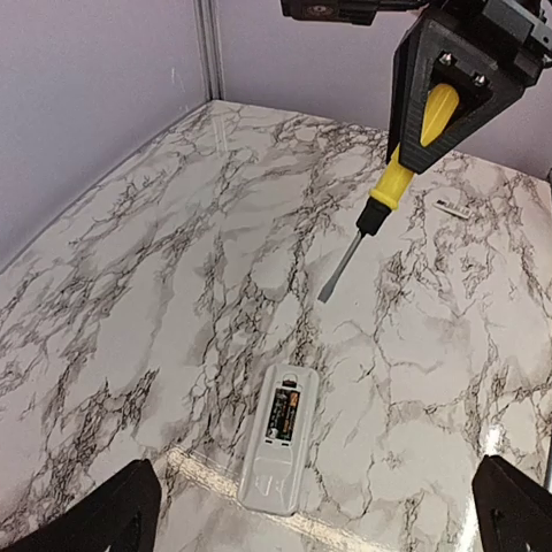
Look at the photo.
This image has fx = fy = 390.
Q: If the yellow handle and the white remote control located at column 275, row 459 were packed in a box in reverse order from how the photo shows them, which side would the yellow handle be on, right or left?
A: left
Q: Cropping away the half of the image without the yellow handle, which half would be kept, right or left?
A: right
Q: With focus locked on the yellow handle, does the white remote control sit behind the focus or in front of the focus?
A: behind the focus
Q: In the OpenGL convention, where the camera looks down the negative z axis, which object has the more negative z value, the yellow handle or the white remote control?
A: the white remote control
